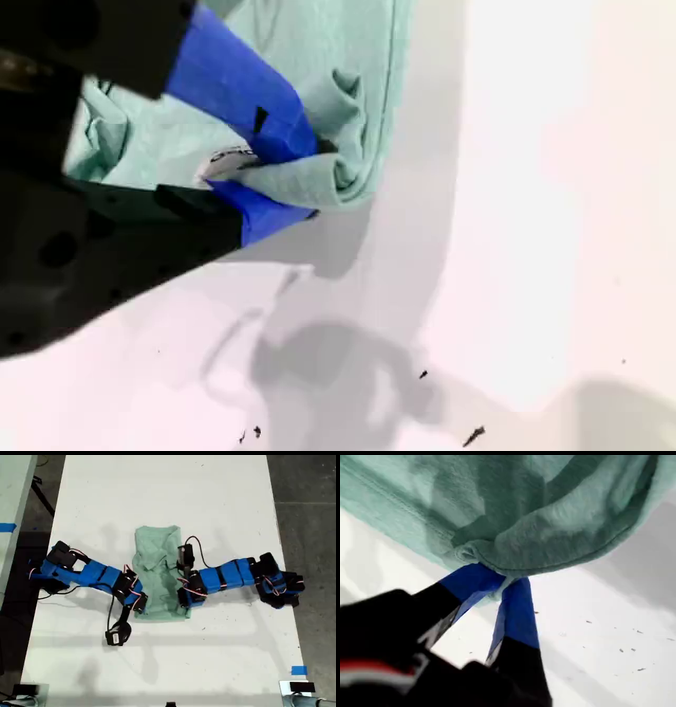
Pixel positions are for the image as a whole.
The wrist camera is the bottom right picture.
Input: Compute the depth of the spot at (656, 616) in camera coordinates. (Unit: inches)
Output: roughly 6.7 inches
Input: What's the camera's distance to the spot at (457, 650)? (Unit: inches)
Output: roughly 11.7 inches
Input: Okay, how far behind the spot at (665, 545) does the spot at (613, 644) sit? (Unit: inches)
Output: roughly 2.4 inches
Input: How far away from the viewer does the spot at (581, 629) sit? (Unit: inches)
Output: roughly 8.0 inches
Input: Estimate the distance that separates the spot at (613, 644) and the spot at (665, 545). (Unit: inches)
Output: roughly 3.6 inches
